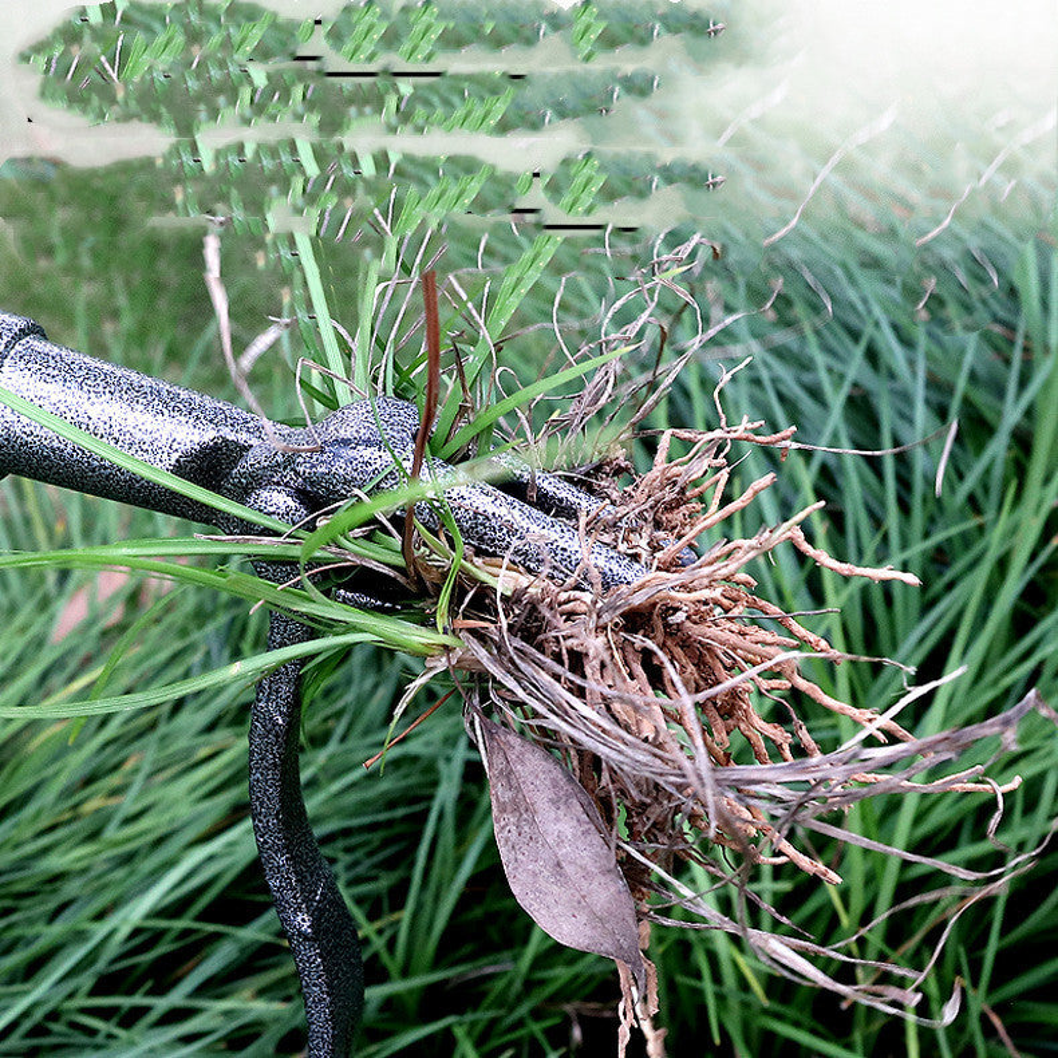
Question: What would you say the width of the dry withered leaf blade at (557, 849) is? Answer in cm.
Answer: 2.7 centimeters

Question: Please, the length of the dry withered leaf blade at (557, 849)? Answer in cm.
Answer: 8.0 centimeters

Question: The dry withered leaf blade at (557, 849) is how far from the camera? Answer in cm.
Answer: 40.9 centimeters

